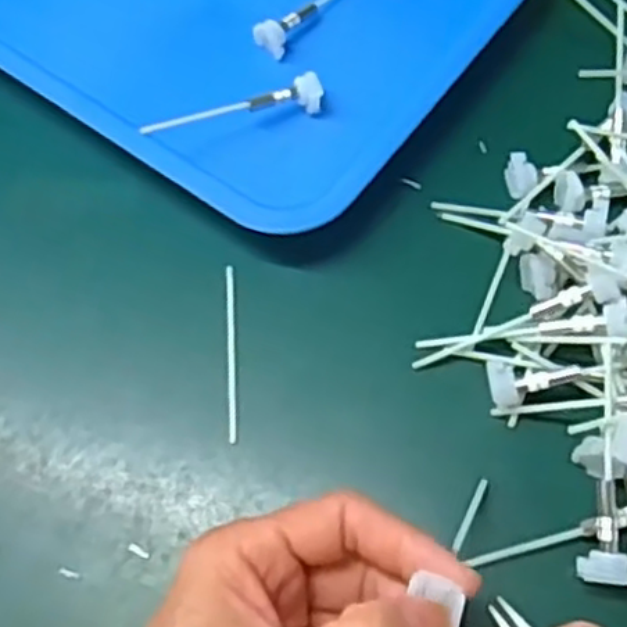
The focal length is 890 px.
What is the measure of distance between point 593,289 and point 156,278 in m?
0.187

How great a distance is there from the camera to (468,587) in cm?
26.9

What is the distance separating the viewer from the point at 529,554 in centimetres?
33.7

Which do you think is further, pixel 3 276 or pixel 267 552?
pixel 3 276

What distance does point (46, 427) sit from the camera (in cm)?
37.6

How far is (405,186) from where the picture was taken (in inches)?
16.06

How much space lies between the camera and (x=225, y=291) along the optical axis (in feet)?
1.288

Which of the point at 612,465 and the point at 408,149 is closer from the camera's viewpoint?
the point at 612,465

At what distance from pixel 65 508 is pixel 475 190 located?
0.223 meters

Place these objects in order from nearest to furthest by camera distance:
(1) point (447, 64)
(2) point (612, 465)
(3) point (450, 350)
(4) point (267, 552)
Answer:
(4) point (267, 552) < (2) point (612, 465) < (3) point (450, 350) < (1) point (447, 64)

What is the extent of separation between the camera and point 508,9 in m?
0.410

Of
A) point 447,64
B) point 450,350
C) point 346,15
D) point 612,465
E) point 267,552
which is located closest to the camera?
point 267,552

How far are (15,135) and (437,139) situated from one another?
202mm

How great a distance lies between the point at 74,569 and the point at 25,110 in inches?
8.45

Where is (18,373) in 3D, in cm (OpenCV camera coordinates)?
(-12.6, 2.5, 38.8)

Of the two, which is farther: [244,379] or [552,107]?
[552,107]

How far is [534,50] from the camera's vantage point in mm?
422

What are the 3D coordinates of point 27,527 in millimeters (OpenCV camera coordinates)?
(-111, 83, 359)

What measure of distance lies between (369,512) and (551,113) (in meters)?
0.234

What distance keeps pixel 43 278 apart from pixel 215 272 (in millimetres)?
77

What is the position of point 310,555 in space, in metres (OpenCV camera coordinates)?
(-0.001, 0.074, 0.280)

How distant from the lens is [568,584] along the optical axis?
33.1cm

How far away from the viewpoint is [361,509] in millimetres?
280
